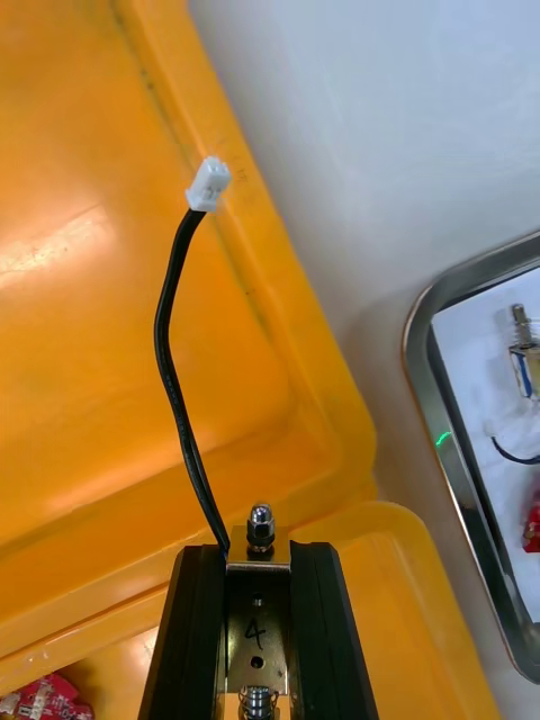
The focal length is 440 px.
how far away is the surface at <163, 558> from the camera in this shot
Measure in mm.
about 177 mm
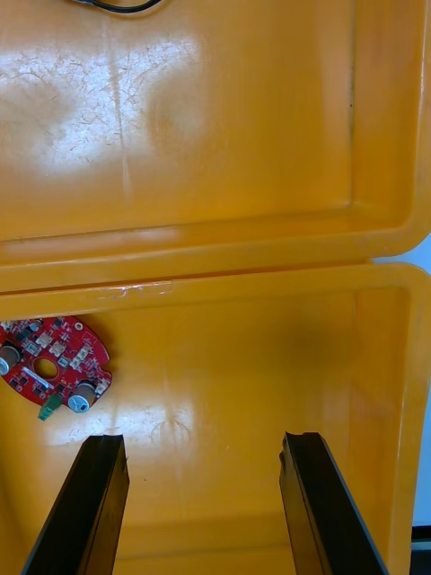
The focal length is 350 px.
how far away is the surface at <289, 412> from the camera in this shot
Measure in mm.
about 289 mm
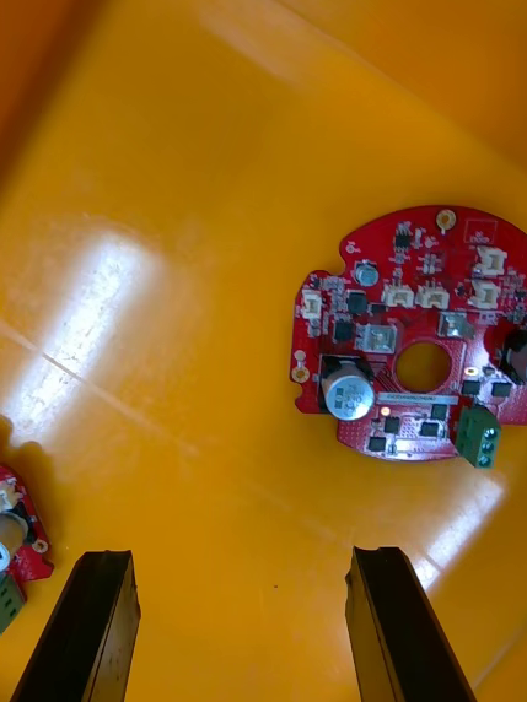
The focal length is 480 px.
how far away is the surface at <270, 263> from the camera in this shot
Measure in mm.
about 170 mm
